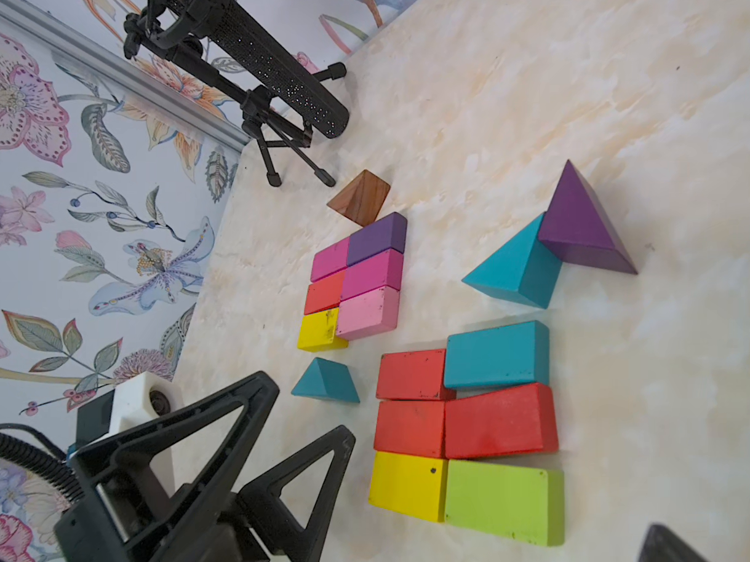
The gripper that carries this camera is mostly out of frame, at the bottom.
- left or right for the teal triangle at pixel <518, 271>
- right
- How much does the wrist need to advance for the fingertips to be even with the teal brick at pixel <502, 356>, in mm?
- about 124 mm
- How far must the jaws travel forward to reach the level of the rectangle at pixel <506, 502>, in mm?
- about 75 mm
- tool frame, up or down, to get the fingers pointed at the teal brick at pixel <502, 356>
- down
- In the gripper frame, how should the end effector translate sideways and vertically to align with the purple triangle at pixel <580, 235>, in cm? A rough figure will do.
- right: 6 cm; up: 4 cm
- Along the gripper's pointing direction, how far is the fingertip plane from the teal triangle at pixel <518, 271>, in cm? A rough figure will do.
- about 13 cm
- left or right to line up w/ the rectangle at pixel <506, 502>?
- right
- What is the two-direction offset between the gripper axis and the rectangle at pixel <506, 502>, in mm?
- right: 31 mm; down: 70 mm
